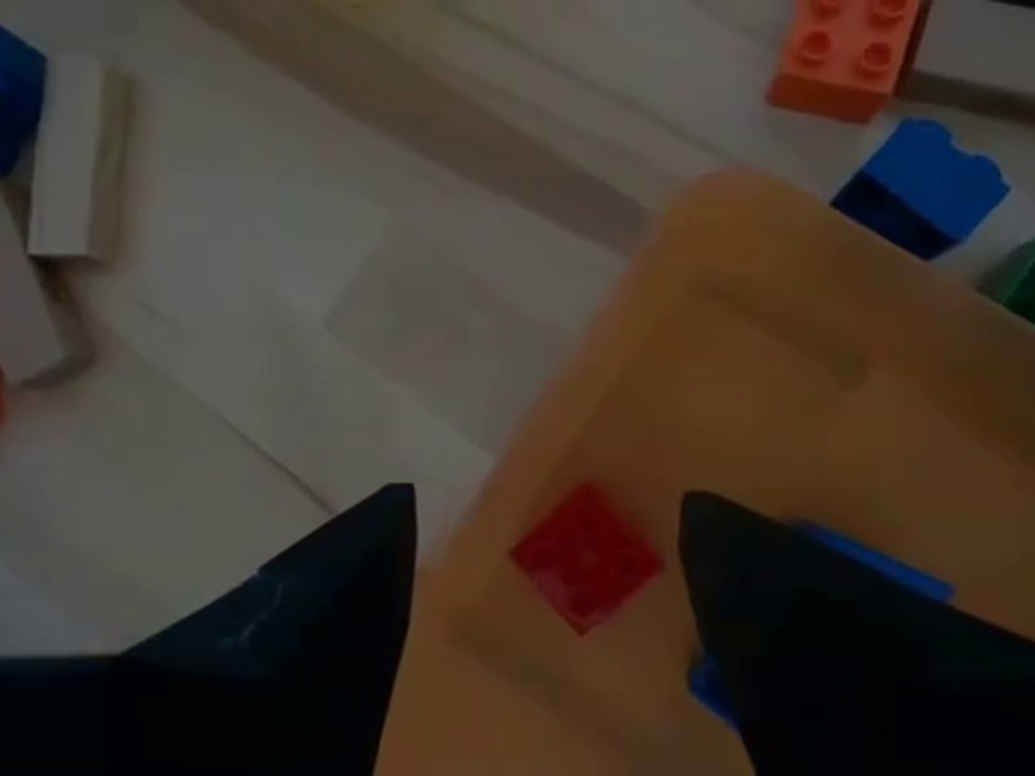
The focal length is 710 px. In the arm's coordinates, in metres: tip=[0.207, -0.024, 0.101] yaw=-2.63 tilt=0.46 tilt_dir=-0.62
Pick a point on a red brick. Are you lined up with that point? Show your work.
Red brick: at (589, 555)
Where the gripper would land: (600, 470)
Error right in the picture ~ -0.002 m
Error up in the picture ~ -0.023 m
Picture right, in the arm's axes = (cos(yaw), sin(yaw)) = (cos(-2.63), sin(-2.63)) = (-0.872, -0.490)
Picture up, in the arm's axes = (-sin(yaw), cos(yaw)) = (0.490, -0.872)
Move = error right * picture right + error up * picture up = -0.002 * (-0.872, -0.490) + (-0.023) * (0.490, -0.872) = (-0.010, 0.021) m
Goal = tip + move = (0.207, -0.024) + (-0.010, 0.021) = (0.197, -0.003) m
Distance to move = sqrt((-0.010)**2 + 0.021**2) = 0.023 m
Lined up (within 0.02 m)? 0.023 >= 0.02, so no
